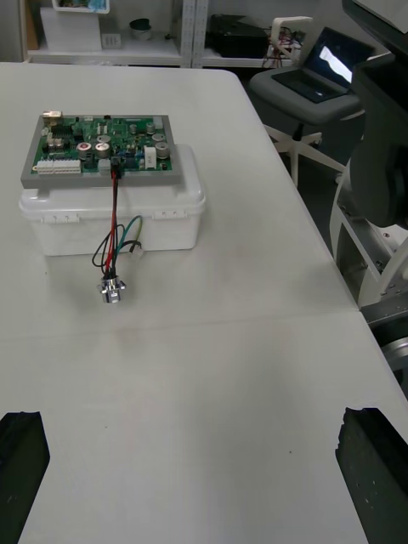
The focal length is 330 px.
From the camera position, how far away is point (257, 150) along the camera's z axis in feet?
2.547

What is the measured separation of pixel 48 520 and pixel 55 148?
424 millimetres

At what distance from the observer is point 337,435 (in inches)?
15.24

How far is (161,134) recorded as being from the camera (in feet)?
1.500

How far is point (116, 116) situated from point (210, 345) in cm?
36.7

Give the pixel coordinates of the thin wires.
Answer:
(114, 209)

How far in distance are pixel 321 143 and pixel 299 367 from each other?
2220 millimetres

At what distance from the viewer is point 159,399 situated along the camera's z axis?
39.4 centimetres

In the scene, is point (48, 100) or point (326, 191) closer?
point (48, 100)

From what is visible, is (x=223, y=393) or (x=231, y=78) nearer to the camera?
(x=223, y=393)

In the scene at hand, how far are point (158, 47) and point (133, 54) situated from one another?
0.304m

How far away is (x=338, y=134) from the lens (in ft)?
7.863

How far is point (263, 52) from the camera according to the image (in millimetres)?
2837

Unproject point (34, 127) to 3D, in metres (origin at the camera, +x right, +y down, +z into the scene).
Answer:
(-0.377, -0.325, 0.746)

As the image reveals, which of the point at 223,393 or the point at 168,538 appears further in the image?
the point at 223,393

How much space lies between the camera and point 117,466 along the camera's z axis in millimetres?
346

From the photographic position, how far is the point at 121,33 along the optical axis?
2930 mm

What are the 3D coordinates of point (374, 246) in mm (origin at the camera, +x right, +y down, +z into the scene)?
(245, -35, 468)
